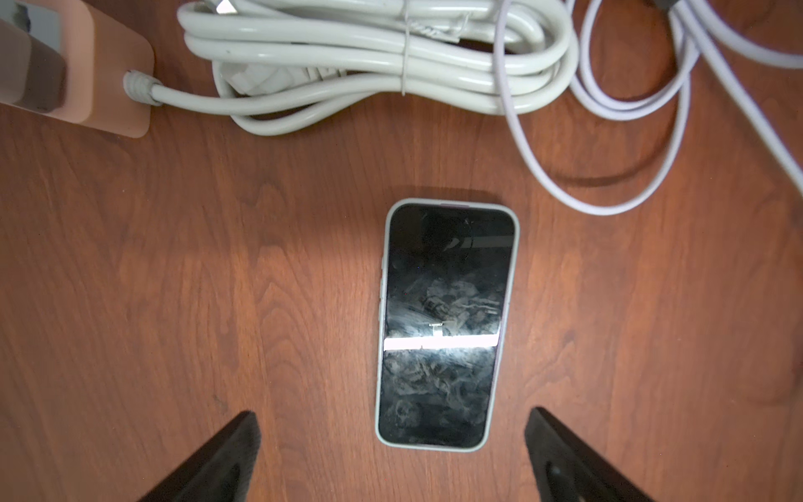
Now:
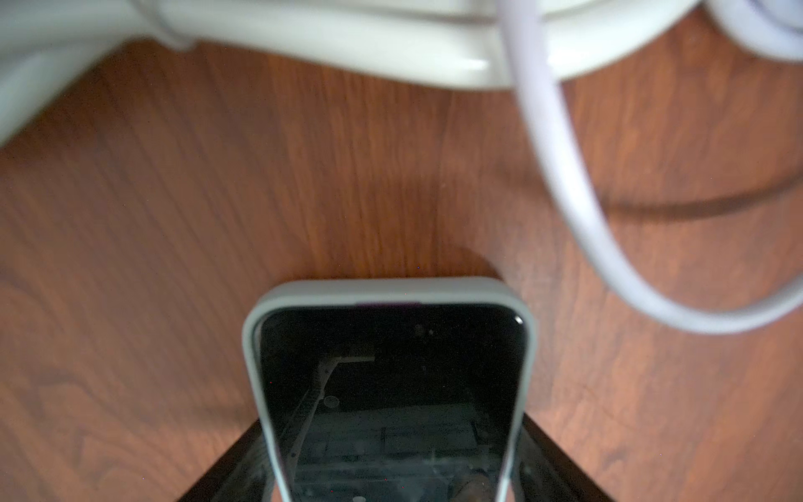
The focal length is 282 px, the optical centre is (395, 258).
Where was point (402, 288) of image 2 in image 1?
[456, 201]
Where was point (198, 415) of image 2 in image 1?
[336, 274]
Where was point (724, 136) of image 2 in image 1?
[597, 150]
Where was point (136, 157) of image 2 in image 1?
[351, 135]
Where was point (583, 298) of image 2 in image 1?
[542, 224]
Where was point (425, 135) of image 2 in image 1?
[470, 138]
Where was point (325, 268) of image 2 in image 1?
[419, 194]
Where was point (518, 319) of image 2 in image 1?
[508, 219]
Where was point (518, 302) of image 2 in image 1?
[510, 210]
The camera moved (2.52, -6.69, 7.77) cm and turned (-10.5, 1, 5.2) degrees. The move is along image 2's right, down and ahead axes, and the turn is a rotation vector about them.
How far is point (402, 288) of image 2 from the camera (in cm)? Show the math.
Same point in image 1: (456, 201)
Lens distortion: small
Without the rotation = (456, 201) rotated by (10.5, -1, -5.2) degrees = (446, 139)
Shift in y = 139 - 288 = -149 px
Pixels from centre = 139 - 258 = -119 px
Depth = (focal length * move down - pixels from centre * move ahead) / shift = (282 * (-6.69) - (-119) * 7.77) / (-149) = (-1886.58 - (-924.63)) / (-149) = -961.95 / (-149) = 6.5 cm
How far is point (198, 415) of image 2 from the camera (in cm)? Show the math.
Same point in image 1: (336, 274)
Lens distortion: small, but non-square pixels can throw off triangulation
Estimated depth ~ 9.2 cm
